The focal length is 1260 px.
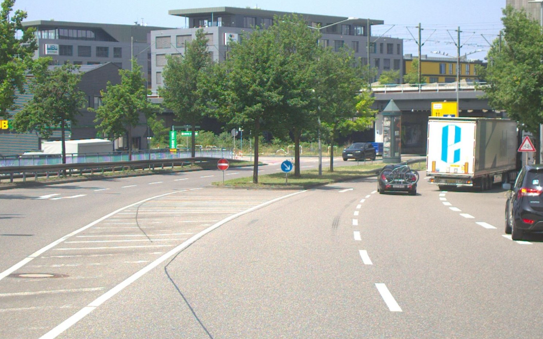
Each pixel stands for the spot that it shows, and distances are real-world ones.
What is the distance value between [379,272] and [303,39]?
187 ft

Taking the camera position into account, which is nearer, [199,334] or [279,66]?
[199,334]

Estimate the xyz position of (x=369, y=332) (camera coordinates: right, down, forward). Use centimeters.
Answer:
(90, 148, 1153)

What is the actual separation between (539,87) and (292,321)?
38.6 metres

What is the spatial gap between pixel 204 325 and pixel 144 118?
6631 cm

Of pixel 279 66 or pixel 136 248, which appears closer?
pixel 136 248

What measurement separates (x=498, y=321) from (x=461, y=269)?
248 inches

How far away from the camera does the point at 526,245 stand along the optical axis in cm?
2433

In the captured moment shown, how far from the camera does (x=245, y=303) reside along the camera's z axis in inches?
537

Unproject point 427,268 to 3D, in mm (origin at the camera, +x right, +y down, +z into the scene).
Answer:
(2291, 1449, 18581)

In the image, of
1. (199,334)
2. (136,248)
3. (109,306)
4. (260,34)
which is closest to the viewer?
(199,334)

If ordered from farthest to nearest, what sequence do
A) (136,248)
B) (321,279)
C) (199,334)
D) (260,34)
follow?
(260,34)
(136,248)
(321,279)
(199,334)

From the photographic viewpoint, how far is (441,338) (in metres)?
11.1

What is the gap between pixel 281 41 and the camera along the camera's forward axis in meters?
62.0

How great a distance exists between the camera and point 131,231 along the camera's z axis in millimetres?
26096

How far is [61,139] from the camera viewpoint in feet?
257

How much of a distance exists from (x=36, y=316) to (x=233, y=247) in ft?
33.0

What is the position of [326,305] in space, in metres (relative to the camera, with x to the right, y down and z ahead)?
(0.60, 1.47, 13.68)

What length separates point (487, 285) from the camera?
634 inches

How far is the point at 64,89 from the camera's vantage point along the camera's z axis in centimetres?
6473

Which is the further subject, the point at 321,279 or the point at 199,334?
the point at 321,279

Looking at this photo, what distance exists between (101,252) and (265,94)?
41294mm

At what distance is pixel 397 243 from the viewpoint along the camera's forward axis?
24.0 metres
